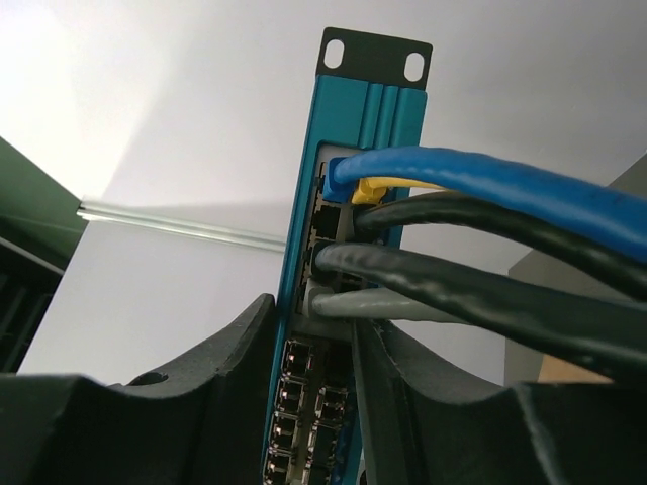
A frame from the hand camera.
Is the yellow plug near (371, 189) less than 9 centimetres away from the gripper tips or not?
Yes.
